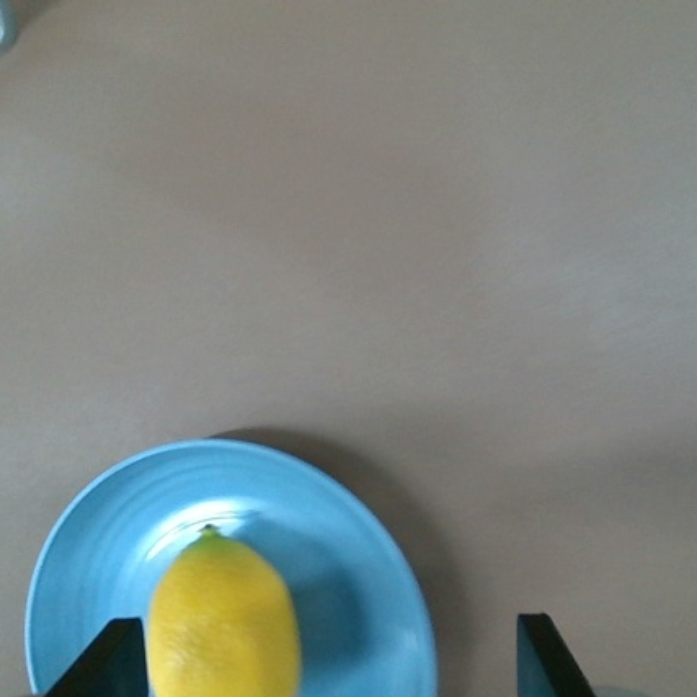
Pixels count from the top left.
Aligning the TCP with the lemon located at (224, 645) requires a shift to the left.
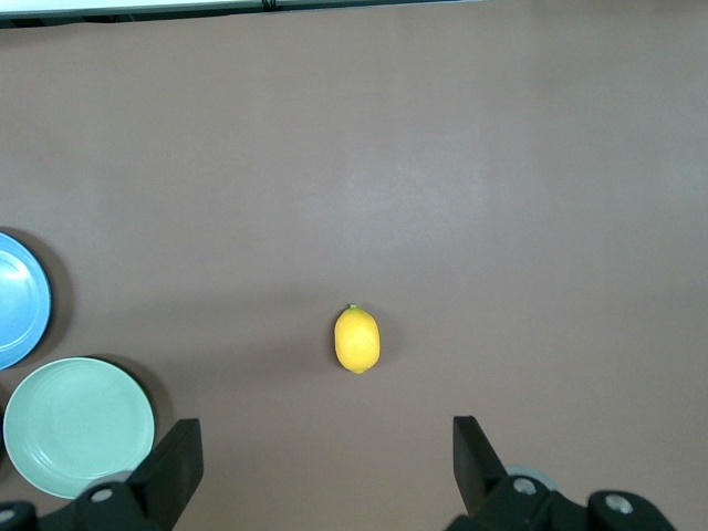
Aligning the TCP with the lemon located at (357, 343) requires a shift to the right.
